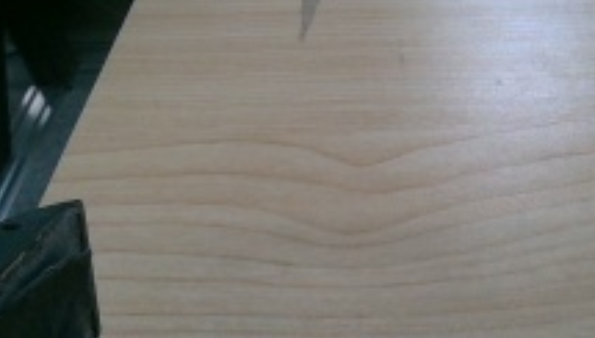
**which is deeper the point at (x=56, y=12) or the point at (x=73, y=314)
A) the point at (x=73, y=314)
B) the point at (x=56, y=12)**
B) the point at (x=56, y=12)

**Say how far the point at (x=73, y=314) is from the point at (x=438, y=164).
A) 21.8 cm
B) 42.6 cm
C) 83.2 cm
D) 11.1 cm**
D) 11.1 cm

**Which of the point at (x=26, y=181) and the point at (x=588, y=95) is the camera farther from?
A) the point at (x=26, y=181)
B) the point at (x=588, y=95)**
A) the point at (x=26, y=181)

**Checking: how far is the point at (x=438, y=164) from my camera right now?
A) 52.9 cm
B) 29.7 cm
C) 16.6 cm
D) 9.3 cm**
C) 16.6 cm

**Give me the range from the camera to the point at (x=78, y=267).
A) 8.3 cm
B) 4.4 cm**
A) 8.3 cm

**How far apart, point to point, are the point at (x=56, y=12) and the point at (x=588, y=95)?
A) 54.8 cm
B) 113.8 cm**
B) 113.8 cm

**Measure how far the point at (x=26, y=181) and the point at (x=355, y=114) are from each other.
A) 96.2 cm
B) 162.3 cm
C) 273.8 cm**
A) 96.2 cm

